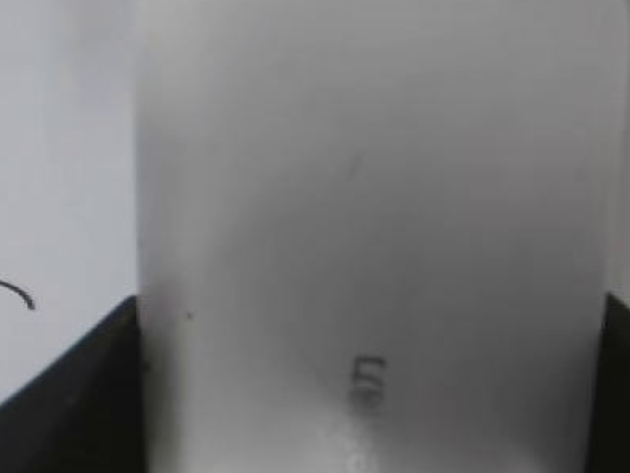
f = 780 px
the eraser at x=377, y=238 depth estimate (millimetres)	101
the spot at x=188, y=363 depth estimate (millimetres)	108
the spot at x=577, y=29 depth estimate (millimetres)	96
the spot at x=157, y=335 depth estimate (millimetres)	109
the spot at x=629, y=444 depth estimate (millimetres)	92
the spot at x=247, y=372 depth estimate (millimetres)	107
